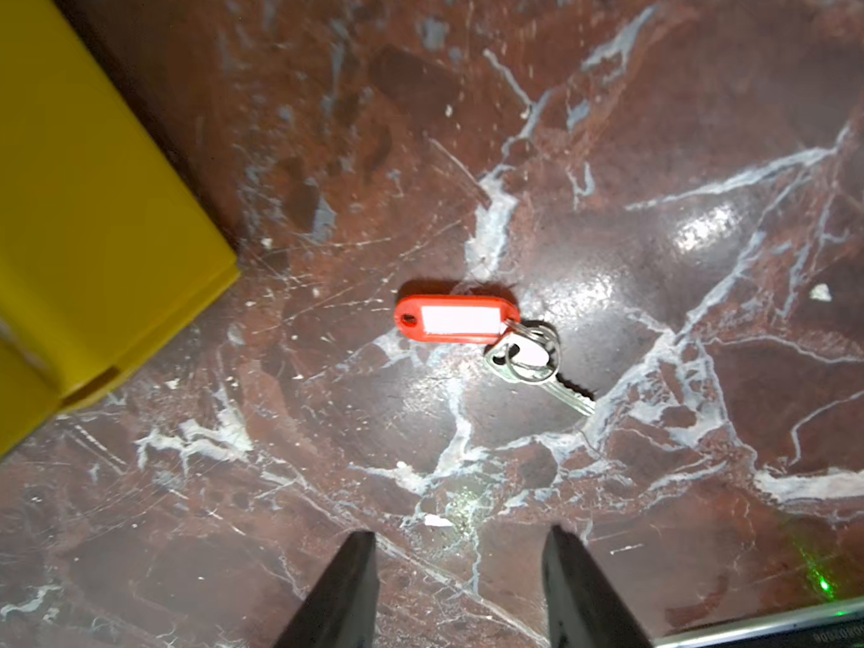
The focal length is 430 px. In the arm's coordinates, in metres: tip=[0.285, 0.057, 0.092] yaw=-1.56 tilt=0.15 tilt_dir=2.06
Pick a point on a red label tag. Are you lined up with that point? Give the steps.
Red label tag: pixel (476, 331)
Spot straight below the gripper: (491, 329)
Error right in the image ≈ -0.006 m
Error up in the image ≈ -0.001 m
Image right, in the arm's axes = (cos(yaw), sin(yaw)) = (cos(-1.56), sin(-1.56)) = (0.011, -1.000)
Image up, in the arm's axes = (-sin(yaw), cos(yaw)) = (1.000, 0.011)
Move = error right × image right + error up × image up = -0.006 × (0.011, -1.000) + (-0.001) × (1.000, 0.011) = (-0.001, 0.006) m
Target = tip + move = (0.285, 0.057) + (-0.001, 0.006) = (0.284, 0.063) m
Length of the move = √((-0.001)² + 0.006²) = 0.006 m
Lined up (within 0.02 m)? 0.006 < 0.02, so yes
